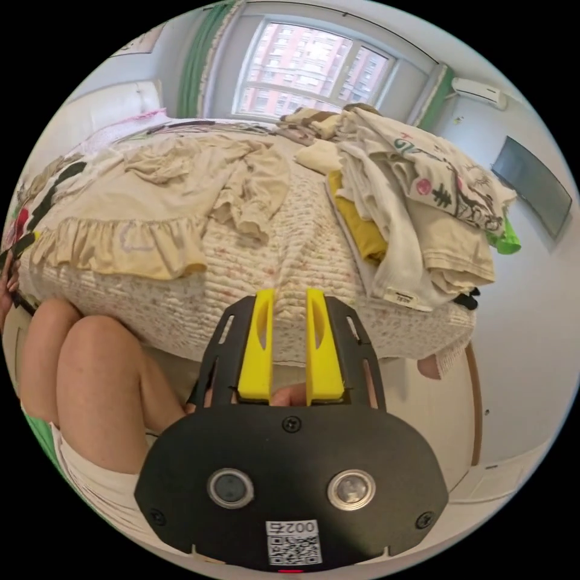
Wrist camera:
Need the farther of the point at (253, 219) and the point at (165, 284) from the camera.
point at (253, 219)

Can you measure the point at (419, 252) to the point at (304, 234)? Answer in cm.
18.2

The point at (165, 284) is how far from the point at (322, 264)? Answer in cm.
22.5

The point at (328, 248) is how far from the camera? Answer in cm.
27.1

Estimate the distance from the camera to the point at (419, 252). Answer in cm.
20.1

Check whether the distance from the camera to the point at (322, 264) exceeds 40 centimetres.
No.

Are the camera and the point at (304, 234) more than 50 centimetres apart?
No.

